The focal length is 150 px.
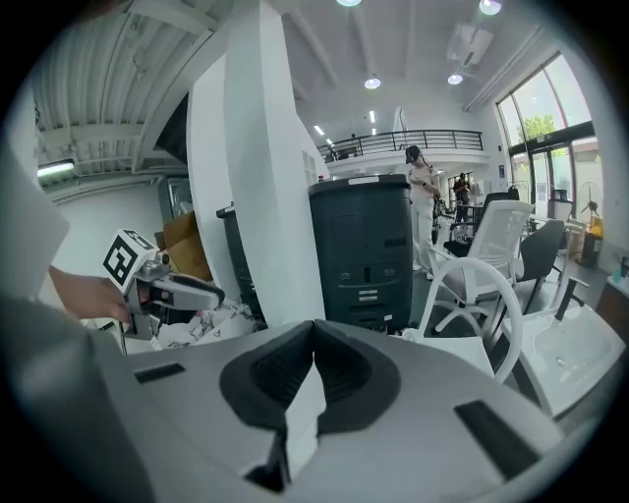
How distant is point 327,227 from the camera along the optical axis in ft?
2.30

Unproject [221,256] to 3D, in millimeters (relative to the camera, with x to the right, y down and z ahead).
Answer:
(-816, 67, 1177)

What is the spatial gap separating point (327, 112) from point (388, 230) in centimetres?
544.1

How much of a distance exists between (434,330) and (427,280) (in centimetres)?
84.5

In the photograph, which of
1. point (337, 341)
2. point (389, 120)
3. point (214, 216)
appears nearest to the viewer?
point (337, 341)

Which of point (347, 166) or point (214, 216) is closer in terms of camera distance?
point (214, 216)

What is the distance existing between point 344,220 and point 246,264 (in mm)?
777

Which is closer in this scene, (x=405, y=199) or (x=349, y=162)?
(x=405, y=199)

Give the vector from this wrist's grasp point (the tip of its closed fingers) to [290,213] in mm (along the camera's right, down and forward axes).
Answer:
(-78, -177, 398)

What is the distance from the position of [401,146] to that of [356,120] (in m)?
1.76

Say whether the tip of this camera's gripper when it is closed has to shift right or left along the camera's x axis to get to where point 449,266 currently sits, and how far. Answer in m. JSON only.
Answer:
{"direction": "right", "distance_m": 0.235}

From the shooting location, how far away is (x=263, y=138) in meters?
0.39

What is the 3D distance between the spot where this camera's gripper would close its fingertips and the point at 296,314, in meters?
0.51

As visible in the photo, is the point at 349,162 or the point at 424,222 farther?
the point at 349,162

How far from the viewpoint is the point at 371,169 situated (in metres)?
4.36

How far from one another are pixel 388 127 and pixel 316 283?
6030 millimetres

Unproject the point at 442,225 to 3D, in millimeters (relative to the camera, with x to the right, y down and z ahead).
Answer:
(3690, -688, 3475)

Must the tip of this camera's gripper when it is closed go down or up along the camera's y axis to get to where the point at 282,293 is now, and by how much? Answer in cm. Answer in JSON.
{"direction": "down", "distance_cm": 11.6}

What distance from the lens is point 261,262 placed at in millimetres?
541

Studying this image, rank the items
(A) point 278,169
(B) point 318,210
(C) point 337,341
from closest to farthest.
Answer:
(C) point 337,341 < (A) point 278,169 < (B) point 318,210

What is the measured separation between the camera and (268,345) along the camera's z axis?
2.66 inches

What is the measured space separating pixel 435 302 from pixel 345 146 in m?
5.43

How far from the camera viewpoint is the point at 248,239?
0.53m

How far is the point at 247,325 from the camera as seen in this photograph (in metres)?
0.66

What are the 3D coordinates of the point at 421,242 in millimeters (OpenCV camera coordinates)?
(1268, -85, 1549)

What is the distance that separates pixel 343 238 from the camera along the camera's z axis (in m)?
0.70

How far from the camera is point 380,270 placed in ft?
2.36
